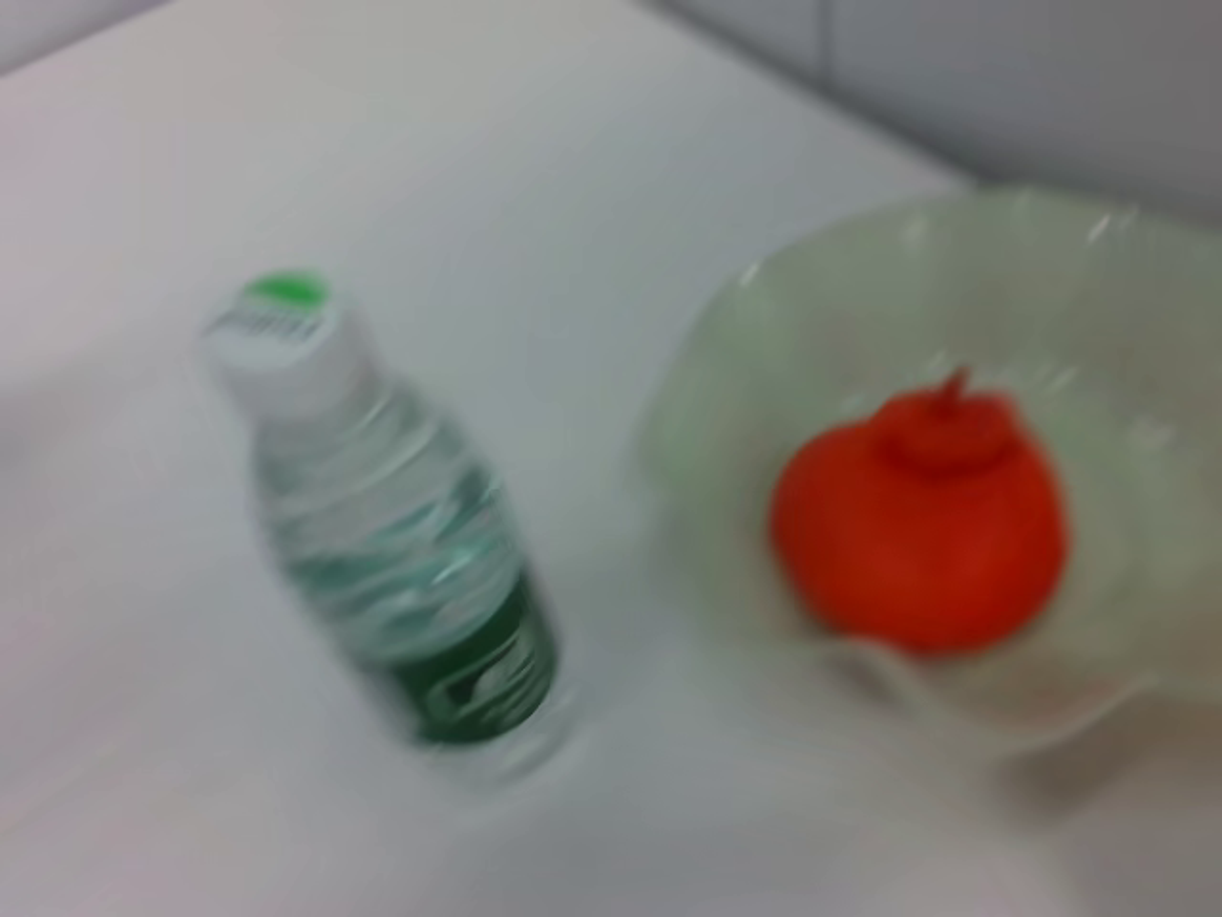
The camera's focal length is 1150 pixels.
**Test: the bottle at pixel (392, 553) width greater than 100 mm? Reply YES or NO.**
NO

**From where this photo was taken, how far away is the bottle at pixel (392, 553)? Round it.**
28 cm from the camera.

